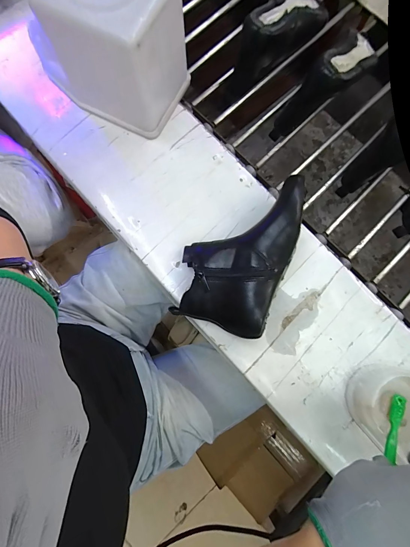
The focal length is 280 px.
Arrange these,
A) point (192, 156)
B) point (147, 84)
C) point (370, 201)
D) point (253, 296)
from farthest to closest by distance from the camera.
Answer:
point (370, 201) → point (192, 156) → point (147, 84) → point (253, 296)

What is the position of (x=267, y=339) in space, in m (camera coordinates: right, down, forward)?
(0.093, 0.099, 0.418)

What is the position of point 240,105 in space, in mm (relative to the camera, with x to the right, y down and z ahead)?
(68, -324, 536)

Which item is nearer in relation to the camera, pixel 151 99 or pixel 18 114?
pixel 151 99

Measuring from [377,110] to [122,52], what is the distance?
0.649 m

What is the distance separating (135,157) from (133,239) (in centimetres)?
14.4

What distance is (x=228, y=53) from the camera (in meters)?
0.563

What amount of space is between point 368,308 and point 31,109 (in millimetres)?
662

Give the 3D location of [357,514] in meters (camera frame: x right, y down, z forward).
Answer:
(0.130, 0.205, 0.237)

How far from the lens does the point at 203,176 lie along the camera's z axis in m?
0.465

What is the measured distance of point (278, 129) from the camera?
20.22 inches

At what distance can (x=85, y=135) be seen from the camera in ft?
1.568

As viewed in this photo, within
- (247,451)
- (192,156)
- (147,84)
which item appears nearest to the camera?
(147,84)

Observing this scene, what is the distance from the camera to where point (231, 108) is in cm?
53.4

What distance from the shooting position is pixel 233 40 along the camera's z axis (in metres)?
0.565

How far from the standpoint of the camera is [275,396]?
406 mm

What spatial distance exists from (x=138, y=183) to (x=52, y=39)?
0.208 metres

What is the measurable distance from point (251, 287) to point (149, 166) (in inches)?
10.63

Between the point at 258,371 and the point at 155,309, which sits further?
the point at 155,309

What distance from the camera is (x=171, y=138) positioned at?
474mm

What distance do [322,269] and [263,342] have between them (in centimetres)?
14.8

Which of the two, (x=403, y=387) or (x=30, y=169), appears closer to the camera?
(x=403, y=387)

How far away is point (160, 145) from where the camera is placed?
472 millimetres
